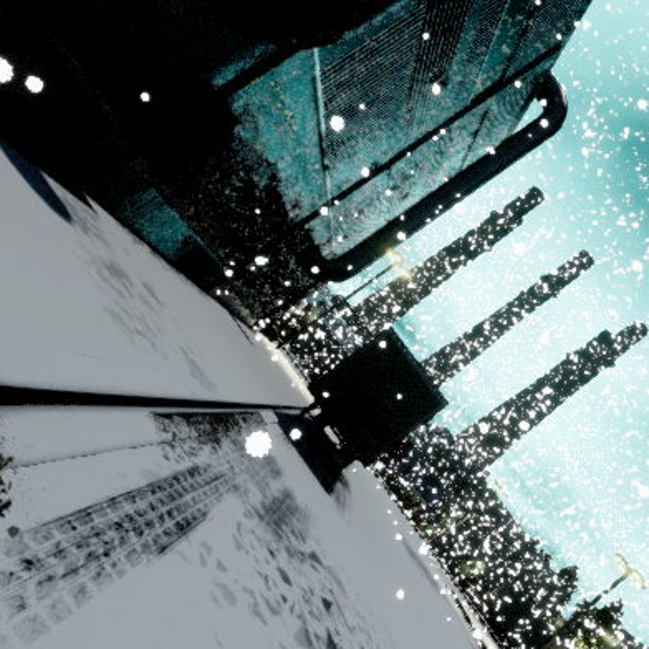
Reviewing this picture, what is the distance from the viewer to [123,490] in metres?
4.10

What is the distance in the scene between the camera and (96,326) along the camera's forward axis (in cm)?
527

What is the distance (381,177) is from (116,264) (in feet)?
40.1

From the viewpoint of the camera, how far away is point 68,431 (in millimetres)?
3809

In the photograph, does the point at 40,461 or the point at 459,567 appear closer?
the point at 40,461

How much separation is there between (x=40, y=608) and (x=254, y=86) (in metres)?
9.41

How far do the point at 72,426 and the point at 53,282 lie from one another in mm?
1694

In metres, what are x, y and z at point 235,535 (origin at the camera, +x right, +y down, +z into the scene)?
(-0.92, 2.24, 5.57)

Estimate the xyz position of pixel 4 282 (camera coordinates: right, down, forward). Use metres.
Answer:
(-2.30, -0.29, 4.11)

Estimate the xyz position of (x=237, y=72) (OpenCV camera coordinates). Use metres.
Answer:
(-1.48, -4.42, 9.85)

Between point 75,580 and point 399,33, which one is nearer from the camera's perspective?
point 75,580

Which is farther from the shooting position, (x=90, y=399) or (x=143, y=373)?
(x=143, y=373)

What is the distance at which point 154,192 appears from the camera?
11.5m

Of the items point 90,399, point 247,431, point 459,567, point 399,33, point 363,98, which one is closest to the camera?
point 90,399

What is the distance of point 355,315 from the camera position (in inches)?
3057

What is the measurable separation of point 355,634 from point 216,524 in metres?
3.20

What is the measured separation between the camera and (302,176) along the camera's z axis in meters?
15.1

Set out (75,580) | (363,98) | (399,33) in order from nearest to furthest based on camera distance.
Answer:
(75,580), (399,33), (363,98)

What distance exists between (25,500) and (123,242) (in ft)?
24.8

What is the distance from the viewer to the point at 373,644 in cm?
748

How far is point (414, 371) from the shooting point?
1423cm

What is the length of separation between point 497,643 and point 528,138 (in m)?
47.8

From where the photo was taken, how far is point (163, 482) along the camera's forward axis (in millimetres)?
4861
